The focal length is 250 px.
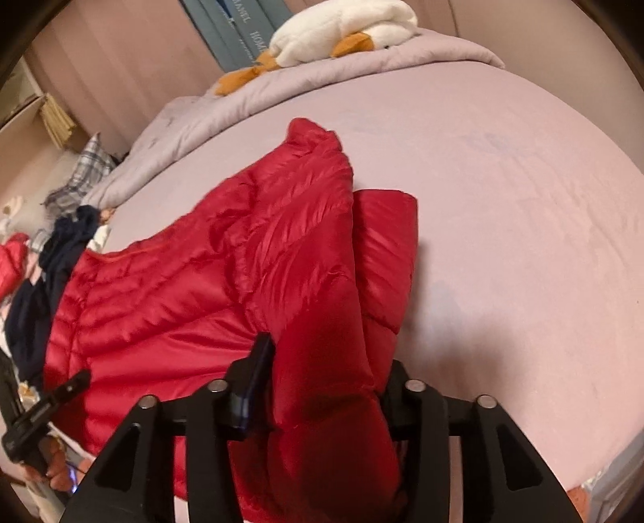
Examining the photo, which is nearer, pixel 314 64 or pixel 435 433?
pixel 435 433

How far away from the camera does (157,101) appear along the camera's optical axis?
36.59 inches

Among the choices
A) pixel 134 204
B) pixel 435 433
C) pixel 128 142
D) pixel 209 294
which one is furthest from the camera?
pixel 128 142

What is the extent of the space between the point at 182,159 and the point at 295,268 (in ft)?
2.400

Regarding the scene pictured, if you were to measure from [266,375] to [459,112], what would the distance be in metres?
0.414

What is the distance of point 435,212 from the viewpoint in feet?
0.667

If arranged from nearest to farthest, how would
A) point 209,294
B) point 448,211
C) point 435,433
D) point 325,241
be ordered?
point 435,433 → point 325,241 → point 209,294 → point 448,211

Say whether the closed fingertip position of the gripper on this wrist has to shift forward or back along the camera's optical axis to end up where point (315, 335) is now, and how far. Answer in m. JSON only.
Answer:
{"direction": "back", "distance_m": 0.041}

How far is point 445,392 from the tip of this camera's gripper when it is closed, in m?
0.086

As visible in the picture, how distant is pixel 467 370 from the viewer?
0.438 ft

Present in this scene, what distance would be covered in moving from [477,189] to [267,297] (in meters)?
0.218

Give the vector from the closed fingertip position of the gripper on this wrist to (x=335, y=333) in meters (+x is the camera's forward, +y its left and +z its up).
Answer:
(-0.042, -0.004, 0.016)

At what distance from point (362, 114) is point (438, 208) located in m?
0.261

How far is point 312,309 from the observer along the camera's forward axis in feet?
0.325

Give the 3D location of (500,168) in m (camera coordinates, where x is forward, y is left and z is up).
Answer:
(0.200, -0.194, 0.119)

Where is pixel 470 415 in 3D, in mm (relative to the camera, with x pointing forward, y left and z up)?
(64, -50, -47)

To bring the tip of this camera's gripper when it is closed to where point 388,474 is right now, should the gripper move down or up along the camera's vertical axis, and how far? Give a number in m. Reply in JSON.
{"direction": "down", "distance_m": 0.018}

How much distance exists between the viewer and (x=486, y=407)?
0.196 feet

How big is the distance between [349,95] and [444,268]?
450 mm

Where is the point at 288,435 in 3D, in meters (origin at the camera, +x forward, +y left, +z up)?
(0.068, 0.011, -0.051)

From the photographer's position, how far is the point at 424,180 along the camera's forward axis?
0.748 ft

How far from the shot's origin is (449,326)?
0.153 metres

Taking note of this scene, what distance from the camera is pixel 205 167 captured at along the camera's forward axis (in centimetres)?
47.2

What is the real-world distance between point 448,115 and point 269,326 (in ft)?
1.242

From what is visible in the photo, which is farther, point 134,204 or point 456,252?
point 134,204

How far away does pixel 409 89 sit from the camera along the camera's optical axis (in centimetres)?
36.3
